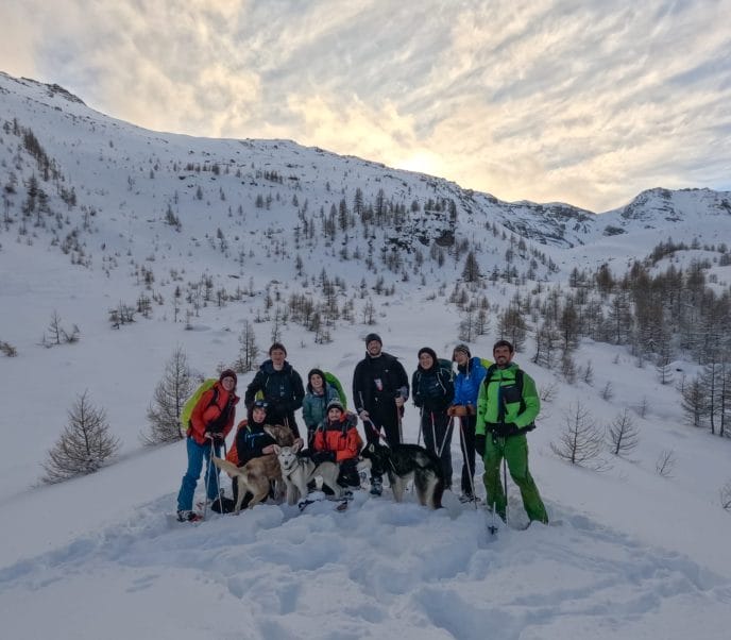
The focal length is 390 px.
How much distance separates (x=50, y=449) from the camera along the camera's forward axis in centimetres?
939

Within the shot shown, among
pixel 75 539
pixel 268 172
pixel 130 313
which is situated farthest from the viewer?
pixel 268 172

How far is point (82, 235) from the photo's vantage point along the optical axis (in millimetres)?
27266

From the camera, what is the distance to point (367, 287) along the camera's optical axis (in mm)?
33094

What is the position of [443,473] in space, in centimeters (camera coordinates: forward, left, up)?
(507, -100, -197)

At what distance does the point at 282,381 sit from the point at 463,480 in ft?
9.54

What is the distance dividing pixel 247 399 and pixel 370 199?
44738 millimetres

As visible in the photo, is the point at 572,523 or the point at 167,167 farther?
the point at 167,167

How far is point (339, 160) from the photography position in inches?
2648

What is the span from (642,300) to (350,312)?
1923 centimetres

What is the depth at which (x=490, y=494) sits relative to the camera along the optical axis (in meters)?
4.81

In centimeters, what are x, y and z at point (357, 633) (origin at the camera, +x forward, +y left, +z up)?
(289, 6, -229)

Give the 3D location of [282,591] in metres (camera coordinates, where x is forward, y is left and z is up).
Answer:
(3.39, 0.72, -2.33)

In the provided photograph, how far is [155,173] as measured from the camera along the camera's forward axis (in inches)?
1634

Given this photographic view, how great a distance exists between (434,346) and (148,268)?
1971 centimetres

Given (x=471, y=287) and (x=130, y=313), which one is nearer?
(x=130, y=313)

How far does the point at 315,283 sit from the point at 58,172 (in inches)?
955

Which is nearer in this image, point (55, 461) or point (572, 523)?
point (572, 523)

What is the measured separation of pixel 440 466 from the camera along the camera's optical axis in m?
4.95

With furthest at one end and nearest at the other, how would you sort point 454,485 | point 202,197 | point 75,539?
point 202,197 → point 454,485 → point 75,539

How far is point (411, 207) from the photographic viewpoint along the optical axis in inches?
1827

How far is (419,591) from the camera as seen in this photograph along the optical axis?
3381mm

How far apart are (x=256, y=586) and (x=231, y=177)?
48.1 meters
